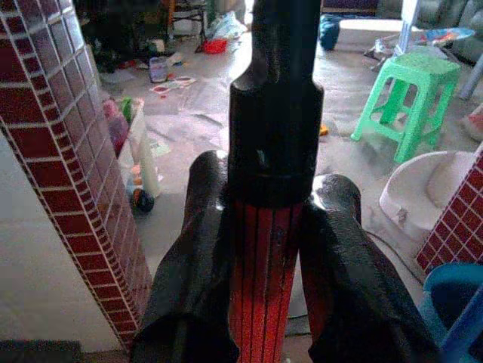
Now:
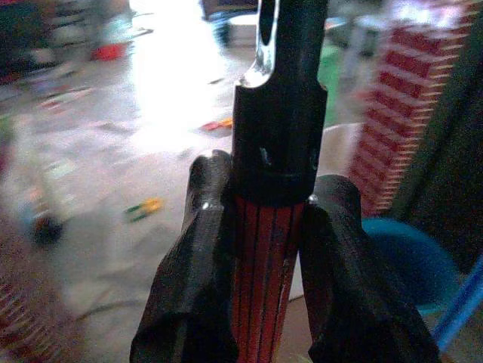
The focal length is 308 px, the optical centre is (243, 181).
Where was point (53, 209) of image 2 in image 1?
[147, 184]
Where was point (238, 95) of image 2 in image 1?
on the gripper
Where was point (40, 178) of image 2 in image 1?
[142, 155]
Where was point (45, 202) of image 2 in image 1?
[142, 177]
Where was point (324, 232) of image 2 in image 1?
on the gripper
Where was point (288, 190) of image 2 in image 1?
on the gripper
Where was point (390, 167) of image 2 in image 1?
out of view
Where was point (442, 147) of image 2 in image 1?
out of view
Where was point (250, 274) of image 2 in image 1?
on the gripper
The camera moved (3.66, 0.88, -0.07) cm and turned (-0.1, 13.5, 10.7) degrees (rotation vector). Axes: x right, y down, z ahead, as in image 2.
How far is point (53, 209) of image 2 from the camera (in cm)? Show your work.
Same point in image 1: (147, 184)
Lens distortion: small
Without the rotation = (147, 184) rotated by (0.1, -13.5, -10.7) degrees = (62, 211)
Parallax in x = 62 - 53 = 9 px, too small to triangulate
Estimated depth ~ 106.1 cm
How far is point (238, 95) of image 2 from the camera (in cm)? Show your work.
Same point in image 1: it moves with the camera, so can't triangulate
Estimated depth ~ 6.9 cm
